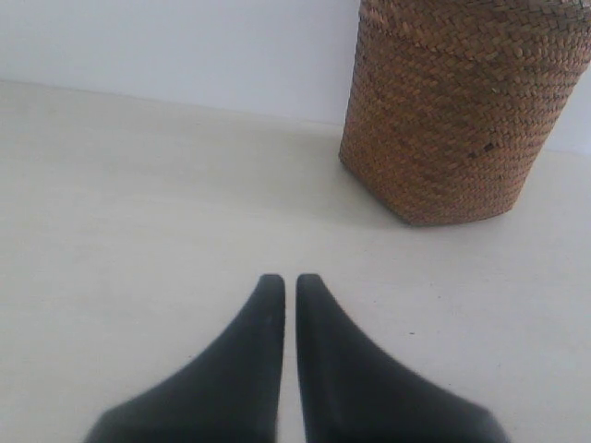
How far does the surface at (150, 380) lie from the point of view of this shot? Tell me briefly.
It's roughly 29.8 centimeters from the lens.

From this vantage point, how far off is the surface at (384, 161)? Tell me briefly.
Estimated at 48.7 centimeters.

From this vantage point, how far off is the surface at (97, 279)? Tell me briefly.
About 36.2 centimeters.

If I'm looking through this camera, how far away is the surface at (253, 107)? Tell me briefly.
Approximately 67.3 centimeters.

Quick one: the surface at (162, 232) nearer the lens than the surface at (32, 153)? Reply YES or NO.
YES.

